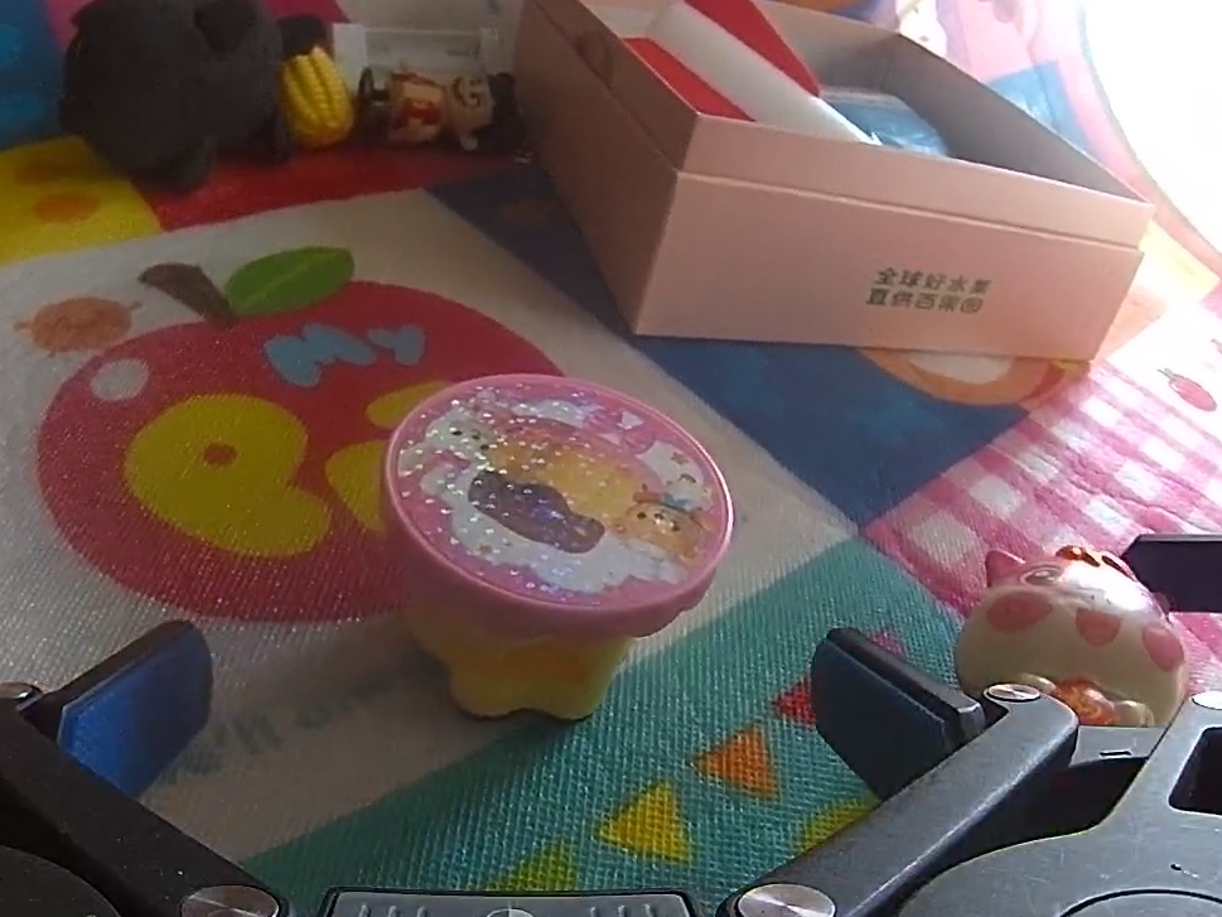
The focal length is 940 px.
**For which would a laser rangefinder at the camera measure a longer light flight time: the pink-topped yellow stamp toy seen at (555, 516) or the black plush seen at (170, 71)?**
the black plush

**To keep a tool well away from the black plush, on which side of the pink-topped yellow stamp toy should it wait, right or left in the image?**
right

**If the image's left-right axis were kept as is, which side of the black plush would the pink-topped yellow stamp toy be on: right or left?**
right

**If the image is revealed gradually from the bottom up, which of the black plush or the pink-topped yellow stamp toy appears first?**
the pink-topped yellow stamp toy

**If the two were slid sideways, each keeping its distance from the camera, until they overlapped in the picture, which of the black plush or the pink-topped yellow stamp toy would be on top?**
the pink-topped yellow stamp toy

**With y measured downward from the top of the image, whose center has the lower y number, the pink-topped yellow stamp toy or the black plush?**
the black plush

